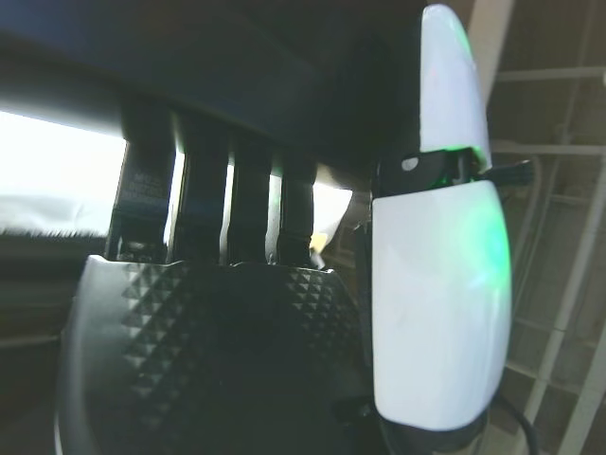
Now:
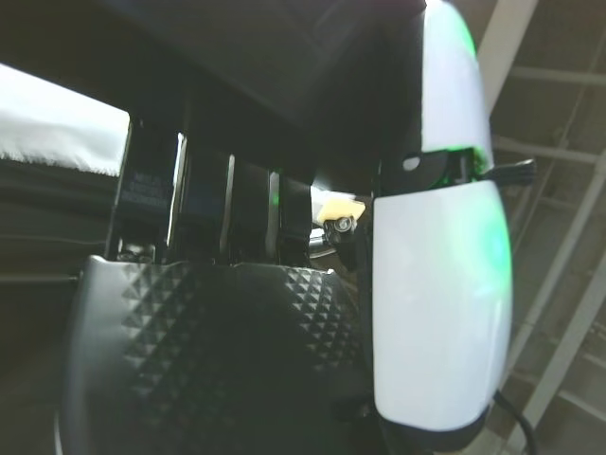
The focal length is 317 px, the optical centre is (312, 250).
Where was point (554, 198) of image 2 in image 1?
[565, 195]
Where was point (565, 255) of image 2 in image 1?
[586, 252]
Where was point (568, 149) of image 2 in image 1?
[571, 144]
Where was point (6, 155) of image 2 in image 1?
out of view
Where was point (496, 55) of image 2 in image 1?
[480, 62]
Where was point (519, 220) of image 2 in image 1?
[532, 220]
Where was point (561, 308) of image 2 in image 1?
[593, 309]
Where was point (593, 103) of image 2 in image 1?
[589, 94]
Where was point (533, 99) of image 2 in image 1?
[527, 98]
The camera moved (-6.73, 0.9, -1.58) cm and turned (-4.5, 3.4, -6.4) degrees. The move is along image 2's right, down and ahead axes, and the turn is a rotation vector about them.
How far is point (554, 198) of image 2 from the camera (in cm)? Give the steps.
Match in image 1: (565, 195)
Lens distortion: too large to triangulate
Depth ≈ 193.6 cm
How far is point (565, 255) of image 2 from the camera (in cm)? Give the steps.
Match in image 1: (586, 252)
Lens distortion: too large to triangulate
Depth ≈ 163.9 cm
